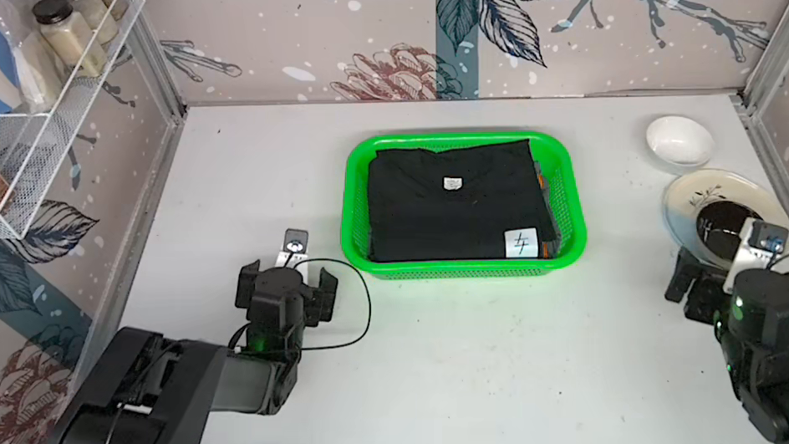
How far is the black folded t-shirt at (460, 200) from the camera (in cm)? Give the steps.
Edges: (367, 200), (552, 200)
Real span ≈ 31.0 cm
Span in the image = 552 - 367 = 185 px
Focal length ≈ 610 px
Depth = focal length × real span / span in the image = 610 × 31.0 / 185 = 102.2 cm
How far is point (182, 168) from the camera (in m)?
1.16
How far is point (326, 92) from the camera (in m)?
1.27
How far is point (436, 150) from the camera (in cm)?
105.9
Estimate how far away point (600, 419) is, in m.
0.84
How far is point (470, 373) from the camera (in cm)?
89.2
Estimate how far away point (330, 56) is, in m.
1.20
